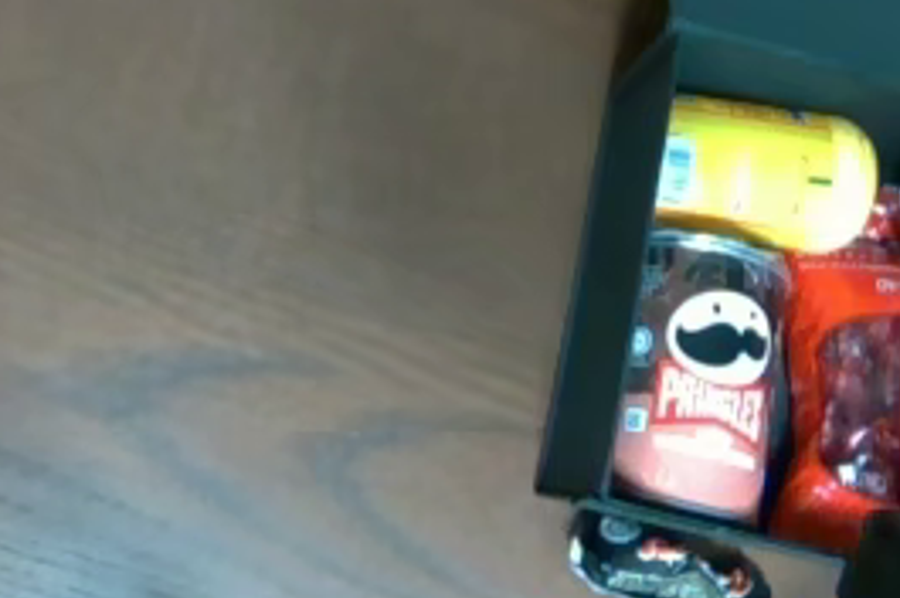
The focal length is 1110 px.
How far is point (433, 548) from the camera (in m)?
0.450
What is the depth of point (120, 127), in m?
0.487
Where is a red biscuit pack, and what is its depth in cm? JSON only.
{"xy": [847, 338], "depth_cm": 44.8}
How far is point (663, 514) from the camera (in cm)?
38.1
